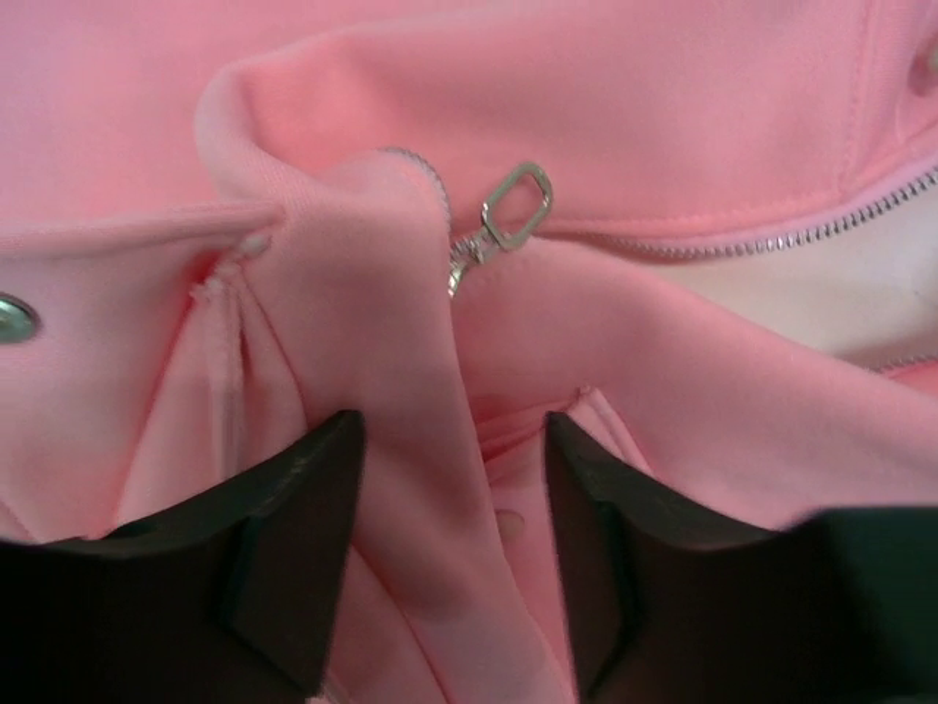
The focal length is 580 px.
**Distance, please: fingertips to the snap button seen at (18, 319). Tell me briefly.**
I'd put it at 102 mm.

**gripper to the zipper teeth seen at (809, 233): go left or go right? Tell me briefly.**
That's right.

